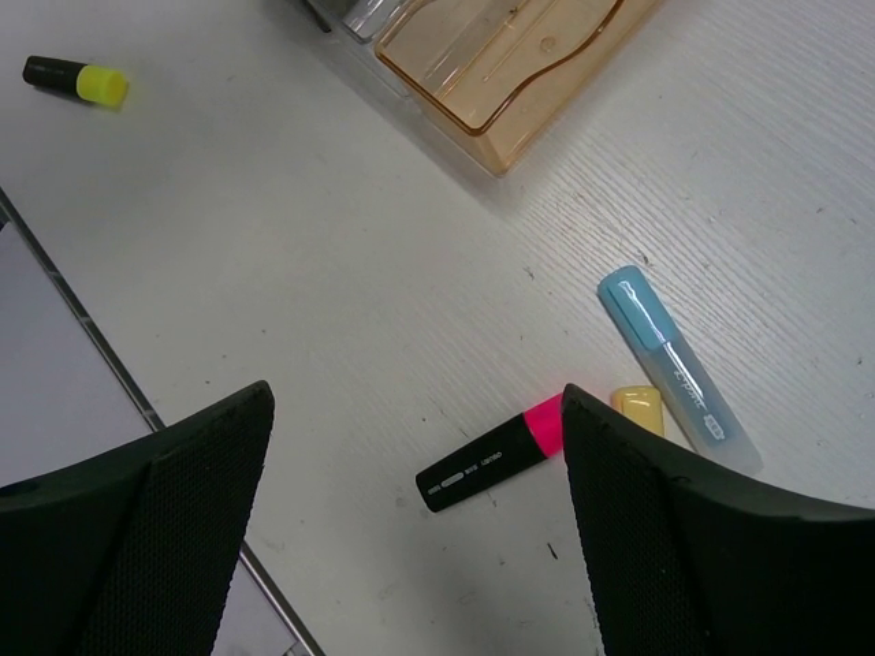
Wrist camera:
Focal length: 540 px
(1) How far must the end effector move forward until its tips are level with the pink highlighter at (x=524, y=440), in cm? Digits only.
Solution: 5.3
(2) How far is the yellow highlighter at (x=639, y=403) from me, looking through this camera, in cm? Digits only.
Solution: 26.9
(3) What's the sideways correction so the jaws line up with the yellow-capped highlighter at (x=92, y=82), in cm?
Solution: 26.0 to the left
(4) Question for the scene: gripper goes 20 centimeters ahead in its facing direction — is the yellow-capped highlighter at (x=92, y=82) still beyond it? Reply YES or NO.
Solution: YES
(5) how far left or right do the fingers have to go to be in line with the yellow highlighter at (x=639, y=403)
(Unit: cm)
Solution: 10.7 to the right
